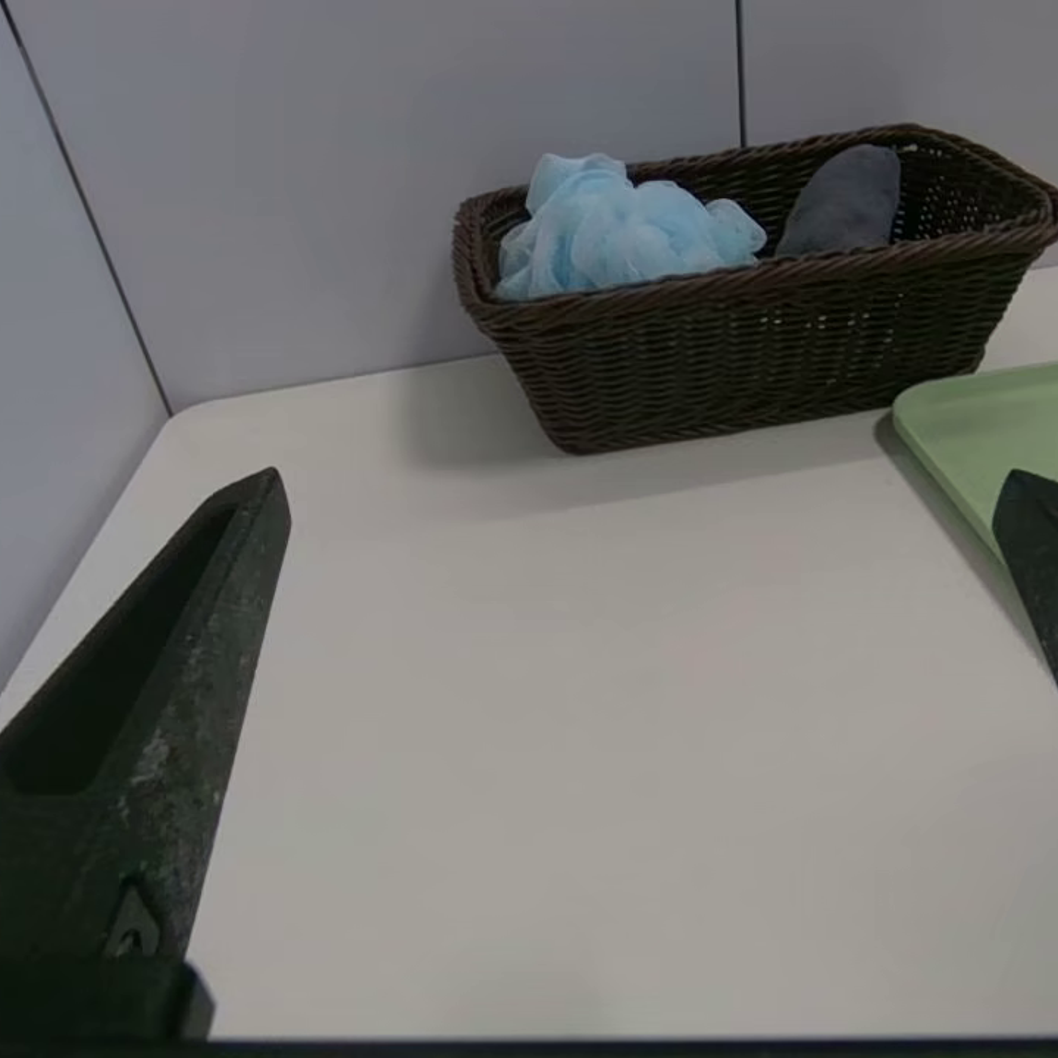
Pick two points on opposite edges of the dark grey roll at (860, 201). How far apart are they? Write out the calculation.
Real span ≈ 5.5 cm
Endpoints: (795, 201), (898, 201)
Span in pixels = 898 - 795 = 103 px
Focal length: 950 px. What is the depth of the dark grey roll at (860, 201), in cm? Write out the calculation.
Distance from the camera = focal length × real span / span in pixels = 950 × 5.5 / 103 = 50.7 cm
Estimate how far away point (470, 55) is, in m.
0.547
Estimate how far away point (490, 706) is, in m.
0.363
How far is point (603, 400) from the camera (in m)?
0.480
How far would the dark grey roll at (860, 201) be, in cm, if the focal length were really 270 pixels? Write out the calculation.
Distance from the camera = focal length × real span / span in pixels = 270 × 5.5 / 103 = 14.4 cm
